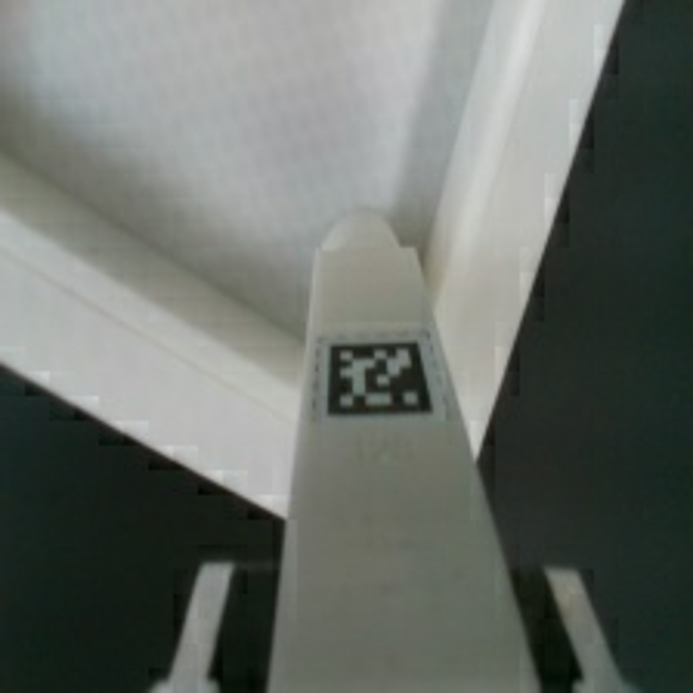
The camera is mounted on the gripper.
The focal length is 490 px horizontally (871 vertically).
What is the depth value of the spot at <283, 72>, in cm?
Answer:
about 17 centimetres
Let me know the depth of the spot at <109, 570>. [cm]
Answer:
about 20 centimetres
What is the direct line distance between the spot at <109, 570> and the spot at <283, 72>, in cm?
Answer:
about 14 centimetres
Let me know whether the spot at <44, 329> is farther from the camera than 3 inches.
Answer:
yes
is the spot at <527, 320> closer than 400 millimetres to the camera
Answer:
yes
